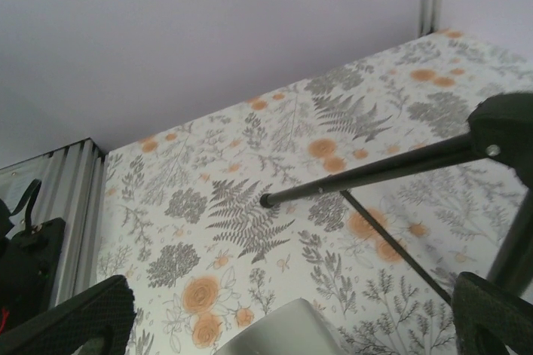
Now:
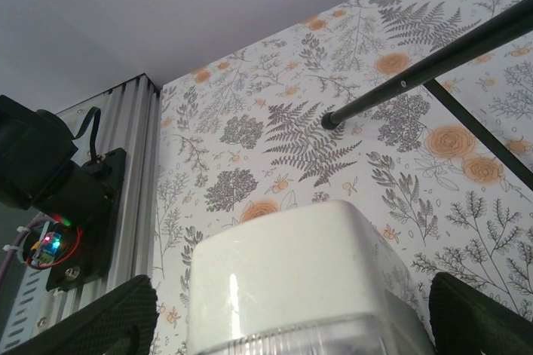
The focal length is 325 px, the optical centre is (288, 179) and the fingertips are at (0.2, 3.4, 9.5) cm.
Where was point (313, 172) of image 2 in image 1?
[252, 248]
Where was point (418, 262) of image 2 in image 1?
[339, 335]
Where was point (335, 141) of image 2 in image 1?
[271, 219]
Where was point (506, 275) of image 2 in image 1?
[407, 345]
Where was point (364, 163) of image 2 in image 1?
[296, 241]
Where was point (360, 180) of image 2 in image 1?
[292, 257]
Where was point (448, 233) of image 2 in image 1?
[363, 307]
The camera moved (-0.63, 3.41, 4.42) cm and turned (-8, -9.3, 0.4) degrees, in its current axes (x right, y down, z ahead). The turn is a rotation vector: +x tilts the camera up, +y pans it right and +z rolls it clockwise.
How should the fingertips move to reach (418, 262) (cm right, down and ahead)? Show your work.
In image 1: (339, 335)
Lens distortion: small
With the camera's turn undone = (339, 335) rotated by (8, 9.3, -0.4) degrees = (391, 287)
Parallax in x = 391 - 418 = -27 px
Pixels from centre = 391 - 288 = 103 px
Depth = (focal length * move right - pixels from centre * move ahead) / parallax = (325 * (-0.63) - 103 * 4.42) / (-27) = (-204.75 - 455.26) / (-27) = -660.01 / (-27) = 24.4 cm
Right of the camera = (x - centre x) * depth / focal length = (418 - 288) * 24.4 / 325 = 9.8 cm
Down from the camera = (y - centre y) * depth / focal length = (262 - 179) * 24.4 / 325 = 6.2 cm
Offset = (right, down, depth) - fingertips = (9.8, 6.2, 24.4) - (0.2, 3.4, 9.5) = (9.6, 2.8, 14.9) cm
Is that point where the fingertips would close? no
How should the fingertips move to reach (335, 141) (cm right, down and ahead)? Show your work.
In image 1: (271, 219)
Lens distortion: small
With the camera's turn undone = (271, 219) rotated by (8, 9.3, -0.4) degrees = (324, 173)
Parallax in y = 173 - 141 = 32 px
Pixels from centre = 173 - 179 = -6 px
Depth = (focal length * move down - pixels from centre * move ahead) / parallax = (325 * 3.41 - (-6) * 4.42) / 32 = (1108.25 - (-26.52)) / 32 = 1134.77 / 32 = 35.5 cm
Right of the camera = (x - centre x) * depth / focal length = (335 - 288) * 35.5 / 325 = 5.1 cm
Down from the camera = (y - centre y) * depth / focal length = (141 - 179) * 35.5 / 325 = -4.2 cm
Offset = (right, down, depth) - fingertips = (5.1, -4.2, 35.5) - (0.2, 3.4, 9.5) = (4.9, -7.6, 26.0) cm
Is that point where the fingertips would close? no
